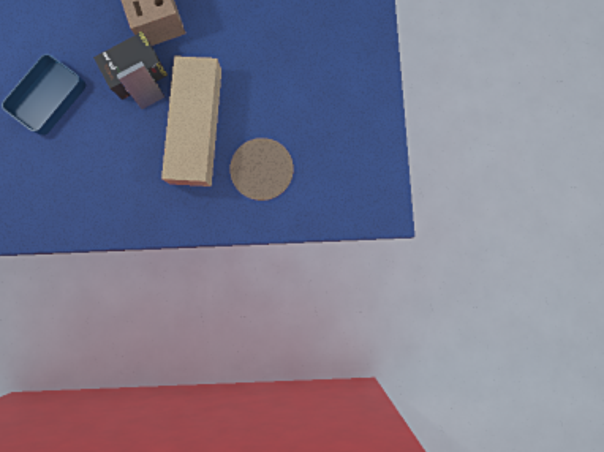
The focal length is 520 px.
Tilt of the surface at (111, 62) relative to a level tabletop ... 0°
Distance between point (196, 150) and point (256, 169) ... 0.10 m
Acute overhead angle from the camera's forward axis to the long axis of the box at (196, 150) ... 2°
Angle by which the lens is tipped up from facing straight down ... 5°
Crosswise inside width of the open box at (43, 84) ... 0.07 m
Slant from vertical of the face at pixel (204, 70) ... 90°
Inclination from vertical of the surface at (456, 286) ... 90°
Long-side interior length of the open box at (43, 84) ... 0.10 m
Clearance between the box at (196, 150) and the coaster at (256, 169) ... 0.03 m
